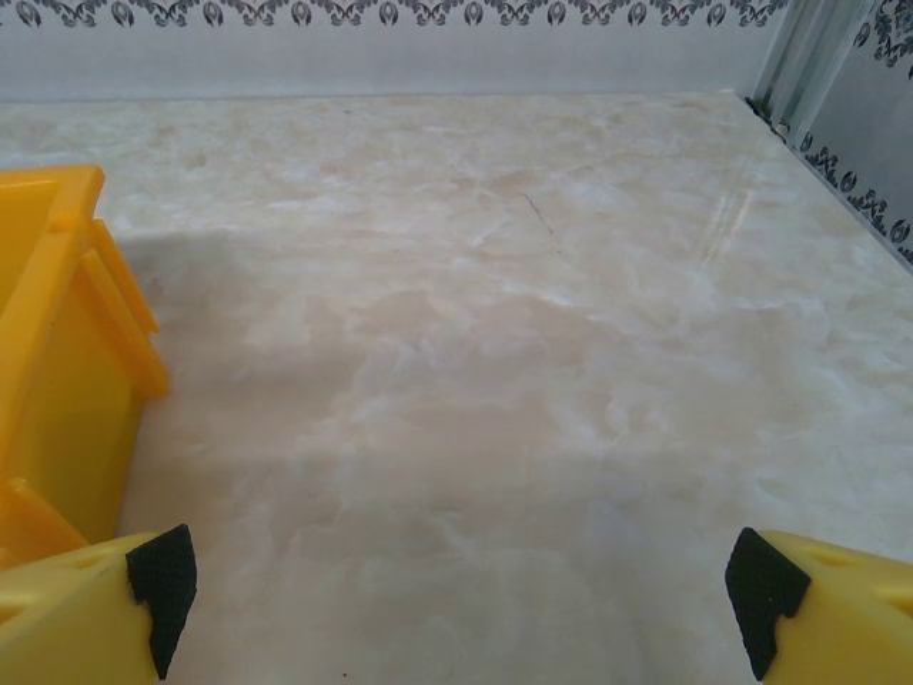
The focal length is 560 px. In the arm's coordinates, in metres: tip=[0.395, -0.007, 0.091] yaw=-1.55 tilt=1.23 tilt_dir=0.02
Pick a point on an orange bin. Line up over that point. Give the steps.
Orange bin: at (80, 364)
Spot straight below the gripper: below the image
Gap right in the image ≈ -0.110 m
Gap up in the image ≈ 0.069 m
Image right, in the arm's axes = (cos(yaw), sin(yaw)) = (cos(-1.55), sin(-1.55)) = (0.021, -1.000)
Image up, in the arm's axes = (-sin(yaw), cos(yaw)) = (1.000, 0.021)
Move = gap right × image right + gap up × image up = -0.110 × (0.021, -1.000) + 0.069 × (1.000, 0.021) = (0.067, 0.111) m
Target = tip + move = (0.395, -0.007) + (0.067, 0.111) = (0.462, 0.104) m
Distance to move = √(0.067² + 0.111²) = 0.130 m
Lined up before the move (within 0.02 m)? 0.130 ≥ 0.02, so no
